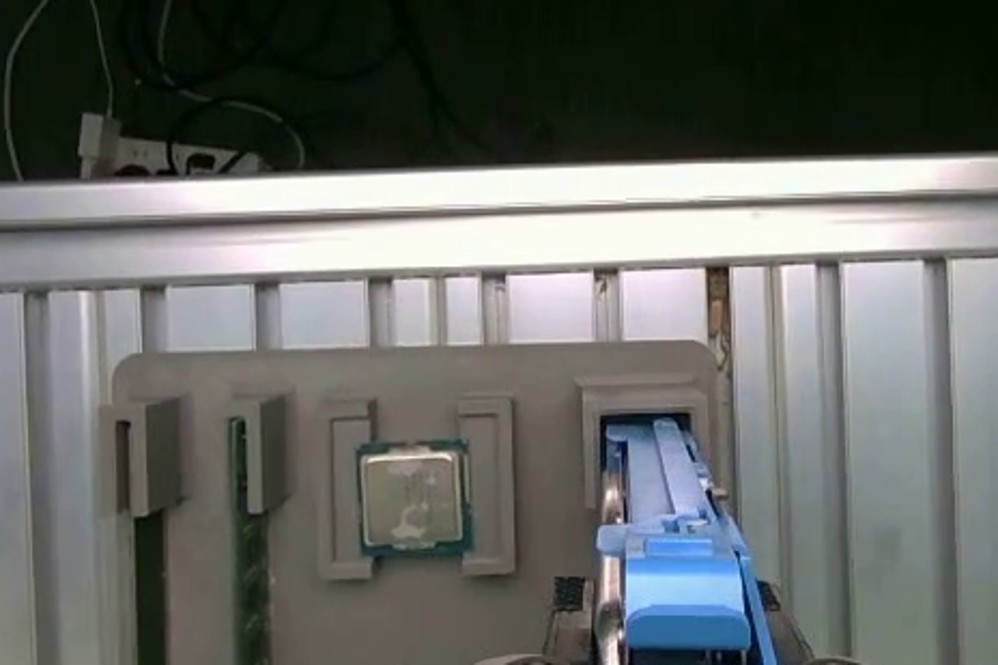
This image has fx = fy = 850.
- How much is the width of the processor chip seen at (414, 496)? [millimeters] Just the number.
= 36
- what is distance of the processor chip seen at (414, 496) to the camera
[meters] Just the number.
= 0.280
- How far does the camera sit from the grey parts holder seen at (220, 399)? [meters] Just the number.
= 0.289
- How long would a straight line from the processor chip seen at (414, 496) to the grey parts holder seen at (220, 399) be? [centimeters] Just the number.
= 7.6
